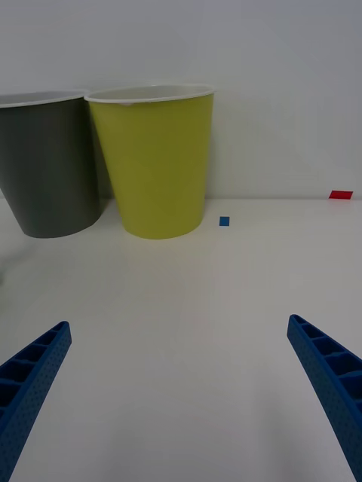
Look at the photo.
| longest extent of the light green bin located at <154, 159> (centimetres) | 28.4 |
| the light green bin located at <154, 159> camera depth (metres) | 0.441 |
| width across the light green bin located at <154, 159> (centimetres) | 16.7 |
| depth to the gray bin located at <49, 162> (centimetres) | 48.7 |
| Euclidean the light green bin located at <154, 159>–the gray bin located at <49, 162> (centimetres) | 18.4 |
